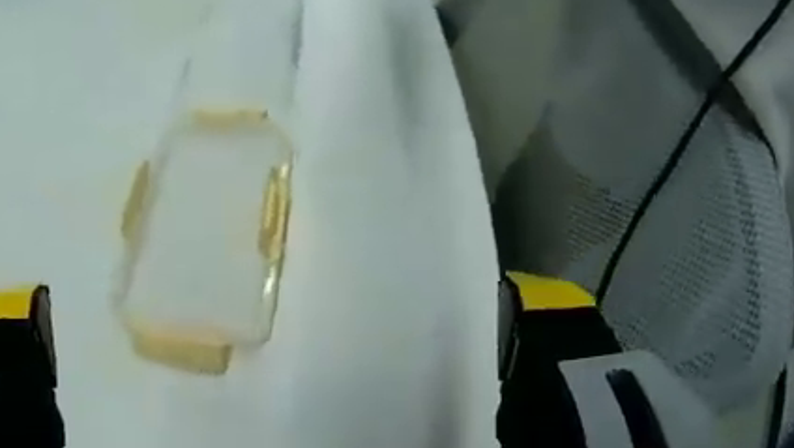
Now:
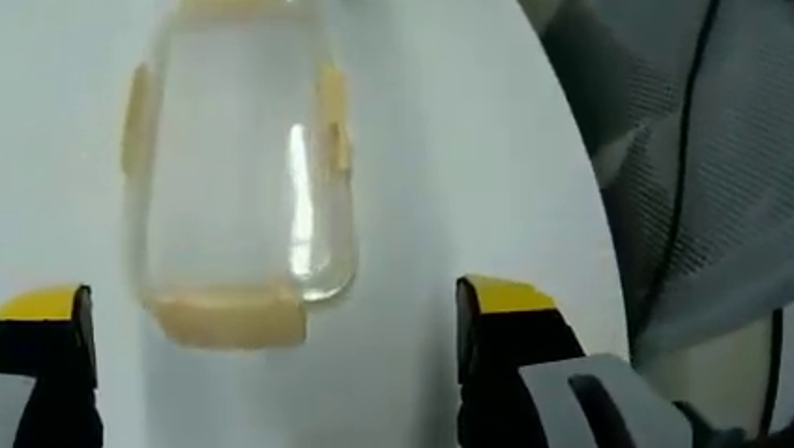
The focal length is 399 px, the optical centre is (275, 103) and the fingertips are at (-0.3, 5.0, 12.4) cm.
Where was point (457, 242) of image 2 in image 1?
[373, 324]
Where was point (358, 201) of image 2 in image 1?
[284, 283]
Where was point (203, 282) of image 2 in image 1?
[166, 321]
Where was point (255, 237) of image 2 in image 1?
[207, 295]
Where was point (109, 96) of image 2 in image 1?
[120, 172]
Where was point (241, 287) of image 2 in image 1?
[191, 329]
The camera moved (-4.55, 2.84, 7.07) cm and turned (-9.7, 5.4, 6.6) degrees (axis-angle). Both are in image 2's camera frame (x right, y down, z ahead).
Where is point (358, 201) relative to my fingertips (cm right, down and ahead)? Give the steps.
In image 1: (284, 283)
Lens distortion: small
Corrected for the turn = (284, 283) rotated by (9.7, -5.4, -6.6) degrees = (263, 207)
Shift in x = 263 - 358 = -95 px
Pixels from centre = 263 - 275 = -12 px
Depth = (focal length × move right - pixels from centre × move ahead) / shift = (399 × (-4.55) - (-12) × 7.07) / (-95) = (-1815.45 - (-84.84)) / (-95) = -1730.61 / (-95) = 18.2 cm
Right of the camera ≈ 4.0 cm
Down from the camera ≈ 4.7 cm
From the fingertips = (right, down, depth) - fingertips = (4.0, 4.7, 18.2) - (-0.3, 5.0, 12.4) = (4.3, -0.3, 5.8) cm
If I closed now, would that point be between the fingertips? no
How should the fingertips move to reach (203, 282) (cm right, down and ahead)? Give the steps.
In image 1: (166, 321)
Lens distortion: too large to triangulate
Depth by eye ≈ 16.8 cm
Right of the camera ≈ -3.3 cm
Down from the camera ≈ 8.2 cm
From the fingertips = (right, down, depth) - fingertips = (-3.3, 8.2, 16.8) - (-0.3, 5.0, 12.4) = (-3.0, 3.2, 4.4) cm
If I closed now, would that point be between the fingertips? no
